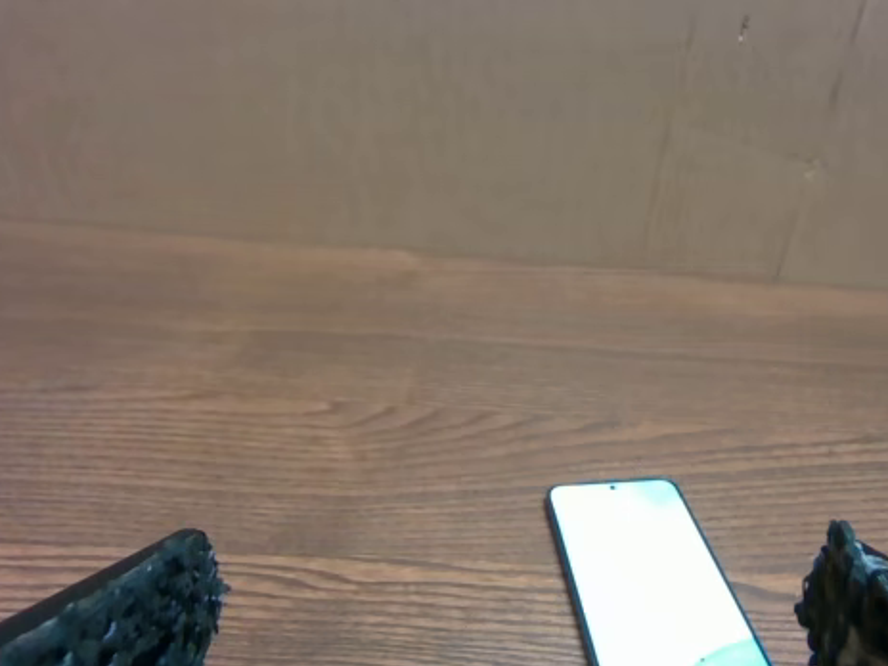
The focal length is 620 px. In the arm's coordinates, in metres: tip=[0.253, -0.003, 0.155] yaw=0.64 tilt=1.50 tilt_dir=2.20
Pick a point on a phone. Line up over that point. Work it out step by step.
Phone: pixel (668, 638)
Going straight down, the gripper lands: below the image
Offset right in the image ≈ 0.082 m
Offset up in the image ≈ 0.101 m
Image right, in the arm's axes = (cos(yaw), sin(yaw)) = (cos(0.64), sin(0.64)) = (0.802, 0.597)
Image up, in the arm's axes = (-sin(yaw), cos(yaw)) = (-0.597, 0.802)
Move = offset right × image right + offset up × image up = 0.082 × (0.802, 0.597) + 0.101 × (-0.597, 0.802) = (0.005, 0.130) m
New position = tip + move = (0.253, -0.003) + (0.005, 0.130) = (0.258, 0.127) m
Length of the move = √(0.005² + 0.130²) = 0.130 m
Already lined up (within 0.02 m)? 0.130 ≥ 0.02, so no
